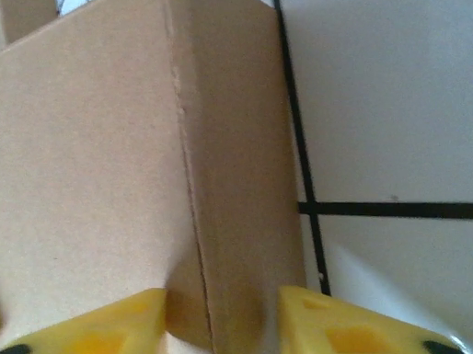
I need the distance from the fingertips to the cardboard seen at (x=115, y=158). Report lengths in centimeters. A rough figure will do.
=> 5 centimetres.
